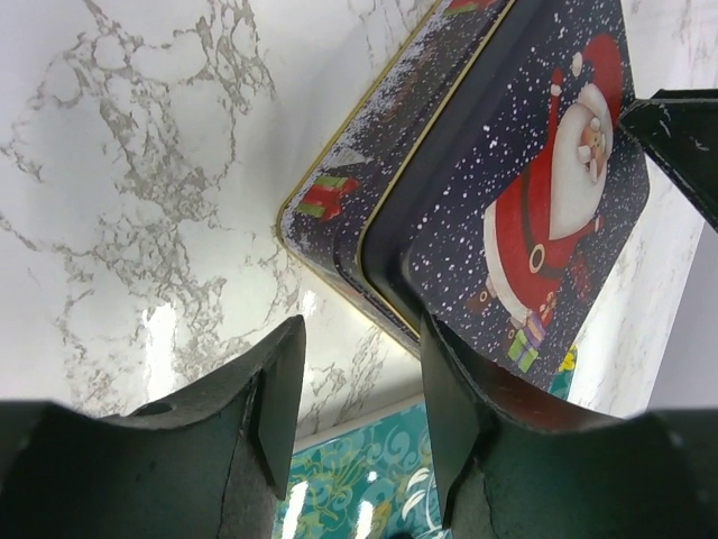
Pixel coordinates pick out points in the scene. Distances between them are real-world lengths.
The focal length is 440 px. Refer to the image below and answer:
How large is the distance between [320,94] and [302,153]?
0.025 metres

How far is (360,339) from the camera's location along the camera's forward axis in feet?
0.758

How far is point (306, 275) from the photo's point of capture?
199 mm

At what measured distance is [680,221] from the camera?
52.1 cm

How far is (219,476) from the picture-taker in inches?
2.50

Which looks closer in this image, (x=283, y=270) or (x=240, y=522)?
(x=240, y=522)

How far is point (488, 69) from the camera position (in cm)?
15.0

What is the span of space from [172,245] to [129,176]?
0.027 meters

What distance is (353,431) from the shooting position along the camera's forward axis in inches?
9.43

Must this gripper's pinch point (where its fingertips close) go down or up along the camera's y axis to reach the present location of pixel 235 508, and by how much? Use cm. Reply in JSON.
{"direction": "down", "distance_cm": 2.0}

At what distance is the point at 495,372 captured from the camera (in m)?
0.094

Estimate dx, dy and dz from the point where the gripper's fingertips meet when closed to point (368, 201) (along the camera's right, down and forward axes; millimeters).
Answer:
(3, -41, -5)

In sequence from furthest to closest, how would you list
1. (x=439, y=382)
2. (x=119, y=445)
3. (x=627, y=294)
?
(x=627, y=294)
(x=439, y=382)
(x=119, y=445)

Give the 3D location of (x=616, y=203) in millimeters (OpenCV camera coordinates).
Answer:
(136, -36, 236)

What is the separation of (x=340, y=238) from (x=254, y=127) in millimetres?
59

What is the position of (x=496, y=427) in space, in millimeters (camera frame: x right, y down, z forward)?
(19, 23, 65)

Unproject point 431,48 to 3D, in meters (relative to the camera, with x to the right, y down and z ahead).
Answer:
(0.027, -0.091, 0.180)

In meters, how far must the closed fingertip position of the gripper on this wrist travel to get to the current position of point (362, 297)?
0.015

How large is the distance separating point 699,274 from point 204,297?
0.706 metres

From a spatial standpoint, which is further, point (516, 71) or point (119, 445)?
point (516, 71)

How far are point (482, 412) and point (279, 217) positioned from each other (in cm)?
12.8

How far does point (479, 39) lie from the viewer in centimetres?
15.7

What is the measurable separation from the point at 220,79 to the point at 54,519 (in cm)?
15.0

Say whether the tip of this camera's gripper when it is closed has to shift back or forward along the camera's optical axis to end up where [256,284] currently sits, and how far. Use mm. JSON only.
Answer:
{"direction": "forward", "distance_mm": 35}

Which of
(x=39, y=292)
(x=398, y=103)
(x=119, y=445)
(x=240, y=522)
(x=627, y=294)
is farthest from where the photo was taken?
(x=627, y=294)

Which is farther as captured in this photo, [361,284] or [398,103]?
[398,103]

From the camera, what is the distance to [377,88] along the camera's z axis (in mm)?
187
